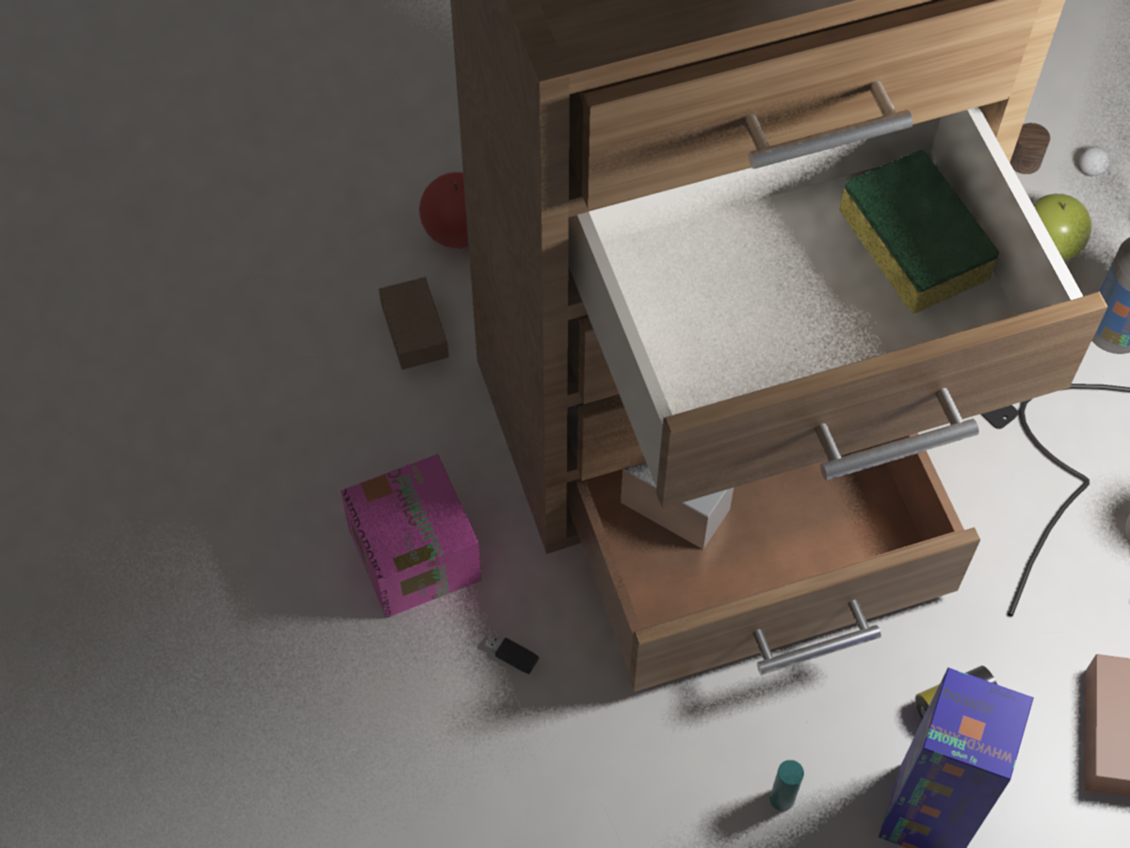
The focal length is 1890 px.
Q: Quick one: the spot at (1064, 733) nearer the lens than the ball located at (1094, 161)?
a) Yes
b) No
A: a) Yes
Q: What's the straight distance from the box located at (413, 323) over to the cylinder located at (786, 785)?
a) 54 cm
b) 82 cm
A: a) 54 cm
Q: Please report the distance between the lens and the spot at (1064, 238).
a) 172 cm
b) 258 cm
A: a) 172 cm
